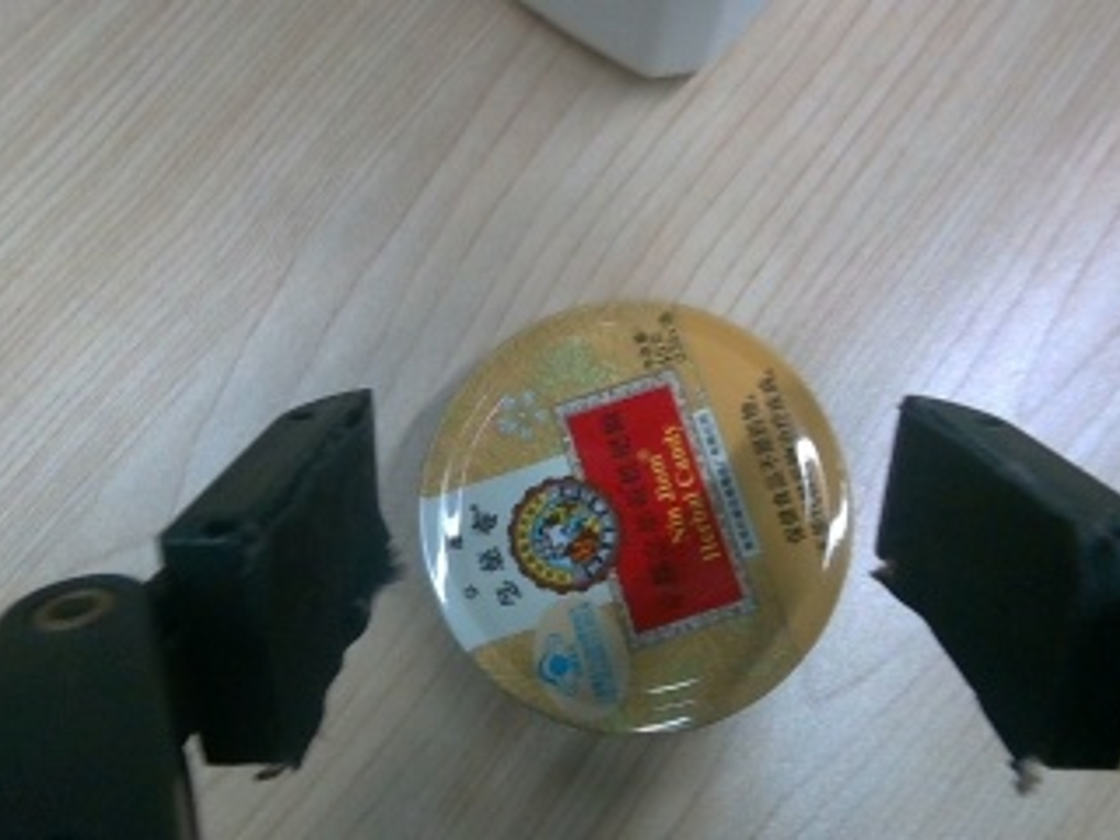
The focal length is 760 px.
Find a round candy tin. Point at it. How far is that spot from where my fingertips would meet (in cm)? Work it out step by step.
Where the fingertips would meet: pixel (628, 471), depth ≈ 11.4 cm
Round candy tin: pixel (631, 495), depth ≈ 12.2 cm
Ahead = object depth - fingertip depth = 12.2 - 11.4 = 0.8 cm
Right of the fingertips ≈ 0.1 cm
Down from the fingertips ≈ 0.4 cm
Straight-line distance = √(ahead² + right² + down²) = √(0.8² + 0.1² + 0.4²) = 0.9 cm
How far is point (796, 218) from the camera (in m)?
0.15
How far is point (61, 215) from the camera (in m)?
0.16
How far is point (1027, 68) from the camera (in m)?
0.15
